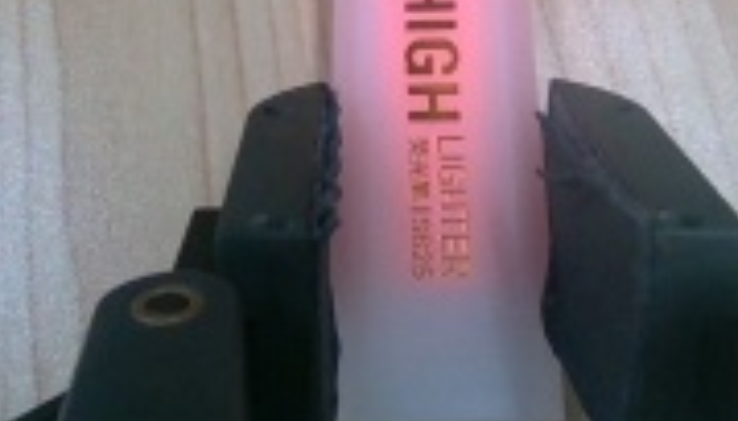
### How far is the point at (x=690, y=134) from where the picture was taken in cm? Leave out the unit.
11.6

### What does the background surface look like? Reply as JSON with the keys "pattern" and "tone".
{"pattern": "wood grain", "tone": "light"}

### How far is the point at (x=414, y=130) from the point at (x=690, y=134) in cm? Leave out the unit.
4.5

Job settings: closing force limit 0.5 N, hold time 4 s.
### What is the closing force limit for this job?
The closing force limit is 0.5 N.

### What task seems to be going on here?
Gripping a highlighter

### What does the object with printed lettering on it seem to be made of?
Translucent plastic

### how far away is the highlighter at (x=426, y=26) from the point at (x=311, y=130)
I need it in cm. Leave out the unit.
1.9

